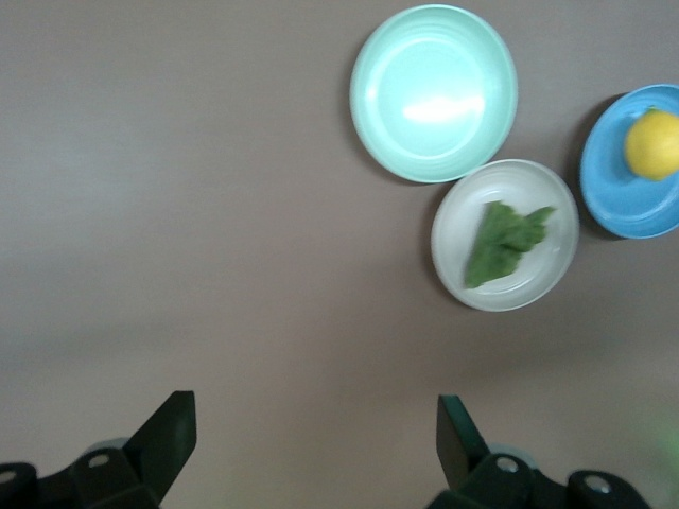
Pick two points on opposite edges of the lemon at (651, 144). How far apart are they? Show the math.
Physical span ≈ 9.0 cm
Endpoints: (651, 107), (651, 179)
Span in pixels = 179 - 107 = 72 px
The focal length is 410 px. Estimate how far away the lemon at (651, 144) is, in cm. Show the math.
Distance = focal length · physical span / span in pixels = 410 · 9.0 / 72 = 51.2 cm
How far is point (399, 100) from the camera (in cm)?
49.7
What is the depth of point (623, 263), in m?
0.590
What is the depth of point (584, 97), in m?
0.533
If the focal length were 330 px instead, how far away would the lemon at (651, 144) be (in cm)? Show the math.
Distance = focal length · physical span / span in pixels = 330 · 9.0 / 72 = 41.2 cm
